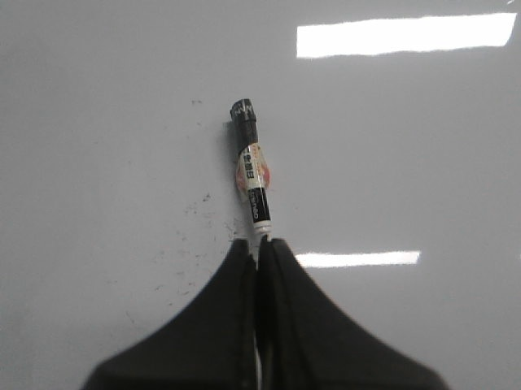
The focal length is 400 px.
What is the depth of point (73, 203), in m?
0.353
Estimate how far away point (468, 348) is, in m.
0.321
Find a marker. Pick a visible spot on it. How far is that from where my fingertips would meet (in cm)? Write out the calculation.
Where the fingertips would meet: at (259, 292), depth ≈ 11.6 cm
Marker: at (252, 175), depth ≈ 33.9 cm
Forward = object depth - fingertip depth = 33.9 - 11.6 = 22.3 cm
Right of the fingertips ≈ -0.7 cm
Down from the fingertips ≈ -3.6 cm
Distance = √(forward² + right² + down²) = √(22.3² + (-0.7)² + (-3.6)²) = 22.6 cm
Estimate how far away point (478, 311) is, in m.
0.330
